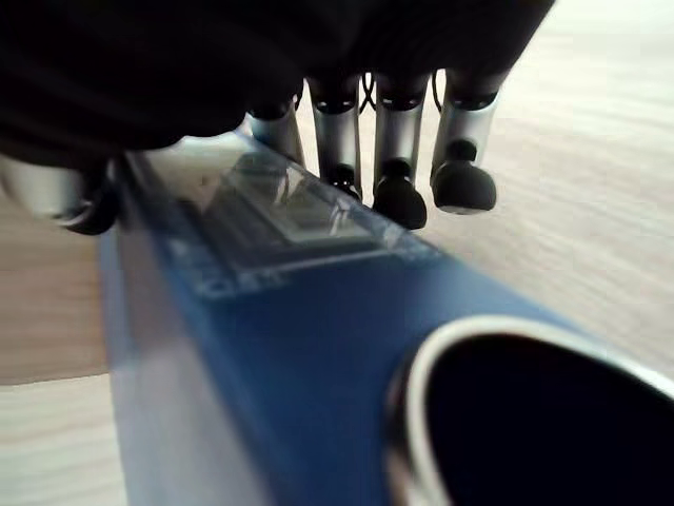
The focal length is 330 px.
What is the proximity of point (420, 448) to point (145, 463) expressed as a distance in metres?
0.131

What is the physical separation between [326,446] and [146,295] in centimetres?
5.7

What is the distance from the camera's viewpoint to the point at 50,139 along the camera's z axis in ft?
0.211

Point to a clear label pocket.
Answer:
(296, 206)

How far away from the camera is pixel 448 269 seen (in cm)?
7.2

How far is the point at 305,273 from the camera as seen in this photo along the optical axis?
0.068 meters

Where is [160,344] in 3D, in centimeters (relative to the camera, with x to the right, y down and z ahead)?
(-3.3, 1.5, 6.8)

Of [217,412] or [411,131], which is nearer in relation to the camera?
[217,412]

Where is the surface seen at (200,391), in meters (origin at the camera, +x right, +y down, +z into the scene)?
(-0.020, 0.020, 0.055)

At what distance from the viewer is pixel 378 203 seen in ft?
0.448

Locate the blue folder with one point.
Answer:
[296, 348]

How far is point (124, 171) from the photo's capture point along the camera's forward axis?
9.3cm

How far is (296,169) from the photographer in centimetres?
10.6

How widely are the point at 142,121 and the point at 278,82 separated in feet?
0.090

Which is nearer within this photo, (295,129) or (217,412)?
(217,412)

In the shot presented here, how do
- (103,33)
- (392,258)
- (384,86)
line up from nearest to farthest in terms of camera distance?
(103,33) < (392,258) < (384,86)

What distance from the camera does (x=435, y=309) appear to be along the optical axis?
0.207 feet

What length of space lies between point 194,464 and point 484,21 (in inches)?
4.20

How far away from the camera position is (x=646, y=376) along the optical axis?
0.217 ft
